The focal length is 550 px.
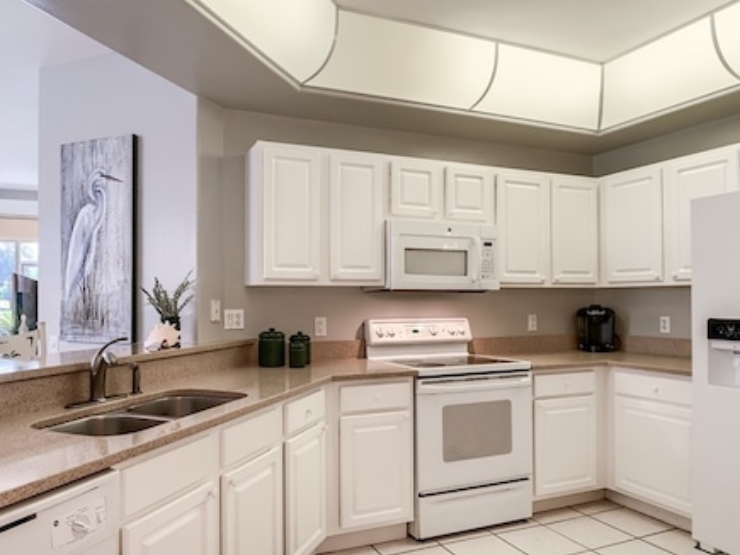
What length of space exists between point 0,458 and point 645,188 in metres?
3.71

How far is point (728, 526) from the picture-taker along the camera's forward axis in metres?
2.69

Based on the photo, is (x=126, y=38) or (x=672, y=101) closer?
(x=126, y=38)

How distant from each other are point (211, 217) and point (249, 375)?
0.94 metres

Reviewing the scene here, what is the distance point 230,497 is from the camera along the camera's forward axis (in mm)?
1862

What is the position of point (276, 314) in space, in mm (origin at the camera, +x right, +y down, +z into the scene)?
(-572, 223, 3296)

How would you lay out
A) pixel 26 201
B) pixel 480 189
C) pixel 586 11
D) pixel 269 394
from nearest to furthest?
1. pixel 269 394
2. pixel 586 11
3. pixel 480 189
4. pixel 26 201

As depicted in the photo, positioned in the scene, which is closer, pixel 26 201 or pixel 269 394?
pixel 269 394

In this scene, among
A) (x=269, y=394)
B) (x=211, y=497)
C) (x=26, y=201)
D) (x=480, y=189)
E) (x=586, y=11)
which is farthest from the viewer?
(x=26, y=201)

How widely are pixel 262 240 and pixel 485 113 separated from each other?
5.20 ft

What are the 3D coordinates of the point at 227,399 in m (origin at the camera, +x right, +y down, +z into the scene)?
(-0.59, 0.50, 2.23)

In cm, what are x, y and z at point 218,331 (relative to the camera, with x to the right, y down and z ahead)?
(-86, 30, 305)

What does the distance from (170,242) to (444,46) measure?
73.8 inches

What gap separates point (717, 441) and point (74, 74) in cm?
410

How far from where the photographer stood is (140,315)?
10.2 feet

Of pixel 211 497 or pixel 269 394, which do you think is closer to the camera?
pixel 211 497

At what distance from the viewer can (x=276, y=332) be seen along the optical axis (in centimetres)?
310

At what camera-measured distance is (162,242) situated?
120 inches

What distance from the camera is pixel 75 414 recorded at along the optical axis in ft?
5.86

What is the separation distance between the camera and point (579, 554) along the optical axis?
286cm

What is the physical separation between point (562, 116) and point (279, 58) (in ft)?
6.41

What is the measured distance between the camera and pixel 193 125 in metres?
3.01

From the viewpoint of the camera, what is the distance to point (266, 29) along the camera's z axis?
7.98ft
